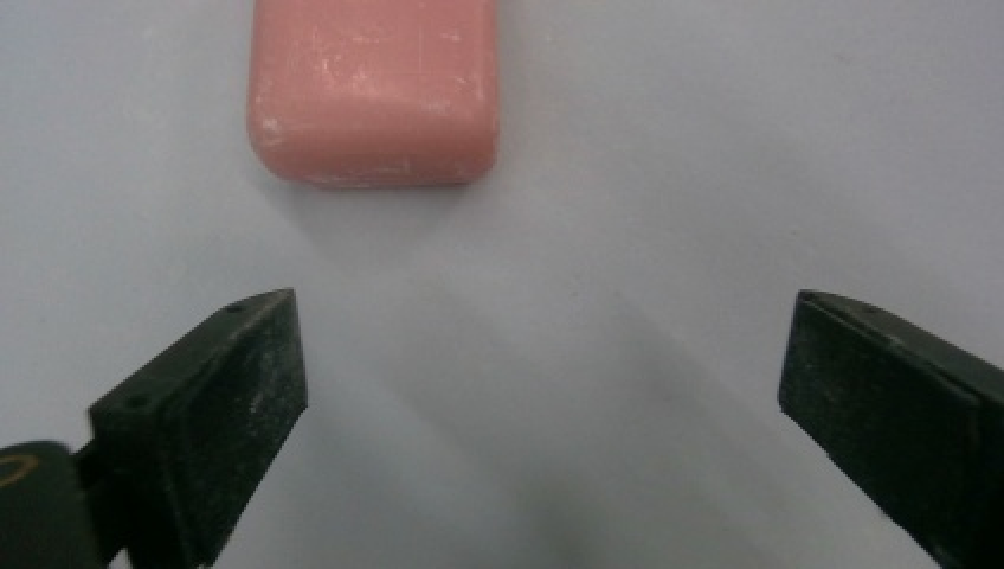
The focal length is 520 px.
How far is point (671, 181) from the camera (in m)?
0.130
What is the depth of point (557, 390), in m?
0.119
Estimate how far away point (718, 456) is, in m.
0.118
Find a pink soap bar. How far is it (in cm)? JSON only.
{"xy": [372, 91], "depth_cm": 10.1}
